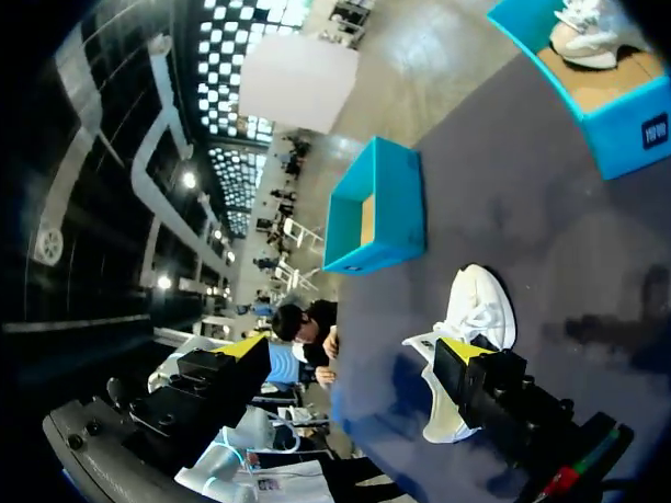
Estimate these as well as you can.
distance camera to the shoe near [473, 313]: 0.3 m
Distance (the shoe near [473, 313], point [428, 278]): 0.2 m
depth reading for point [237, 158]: 6.3 m
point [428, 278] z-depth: 0.5 m
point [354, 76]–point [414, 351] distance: 5.3 m
